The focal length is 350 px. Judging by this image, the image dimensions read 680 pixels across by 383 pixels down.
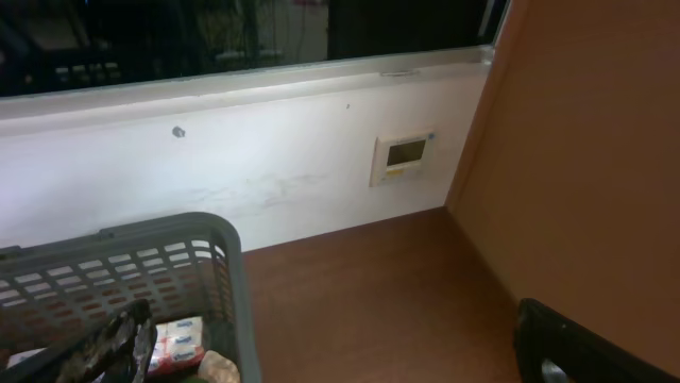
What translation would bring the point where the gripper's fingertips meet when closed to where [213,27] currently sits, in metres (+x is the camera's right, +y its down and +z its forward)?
(-0.176, -0.267, 0.392)

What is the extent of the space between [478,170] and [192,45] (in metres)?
0.602

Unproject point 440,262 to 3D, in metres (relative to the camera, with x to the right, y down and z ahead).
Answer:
(0.234, 0.162, 0.777)

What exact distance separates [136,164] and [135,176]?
0.025m

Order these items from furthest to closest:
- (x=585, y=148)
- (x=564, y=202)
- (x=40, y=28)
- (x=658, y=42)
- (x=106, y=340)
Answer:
1. (x=564, y=202)
2. (x=585, y=148)
3. (x=40, y=28)
4. (x=658, y=42)
5. (x=106, y=340)

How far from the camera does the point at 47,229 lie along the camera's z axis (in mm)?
574

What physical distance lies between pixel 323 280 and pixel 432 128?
1.268ft

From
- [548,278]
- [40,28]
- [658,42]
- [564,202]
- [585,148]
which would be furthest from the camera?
[548,278]

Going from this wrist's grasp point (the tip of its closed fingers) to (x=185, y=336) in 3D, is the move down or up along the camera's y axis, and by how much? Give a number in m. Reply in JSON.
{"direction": "down", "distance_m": 0.193}

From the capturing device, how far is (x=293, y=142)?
0.610 metres

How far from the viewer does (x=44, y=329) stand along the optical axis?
51.5cm

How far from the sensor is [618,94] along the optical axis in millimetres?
449

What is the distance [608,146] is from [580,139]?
1.64 inches

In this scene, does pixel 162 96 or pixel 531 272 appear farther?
pixel 531 272

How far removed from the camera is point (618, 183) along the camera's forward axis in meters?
0.471

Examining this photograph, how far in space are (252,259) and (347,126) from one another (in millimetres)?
364

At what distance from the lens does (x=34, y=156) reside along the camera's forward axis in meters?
0.490

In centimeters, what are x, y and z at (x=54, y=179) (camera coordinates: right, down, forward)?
(-43.1, -1.7, 52.1)

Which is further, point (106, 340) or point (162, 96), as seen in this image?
point (162, 96)

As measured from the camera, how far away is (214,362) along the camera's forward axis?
1.758 ft

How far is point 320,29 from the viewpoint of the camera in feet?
1.765

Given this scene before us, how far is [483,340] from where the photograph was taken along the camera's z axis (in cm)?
65.4

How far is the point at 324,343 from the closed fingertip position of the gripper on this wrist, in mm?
596

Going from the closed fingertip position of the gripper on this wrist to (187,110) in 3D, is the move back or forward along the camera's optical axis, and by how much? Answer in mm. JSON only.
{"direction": "forward", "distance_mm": 418}

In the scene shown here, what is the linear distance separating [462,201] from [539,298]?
0.266 metres

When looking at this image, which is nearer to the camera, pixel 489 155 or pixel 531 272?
pixel 531 272

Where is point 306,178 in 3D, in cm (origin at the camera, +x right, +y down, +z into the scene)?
(-6.0, -2.4, 67.8)
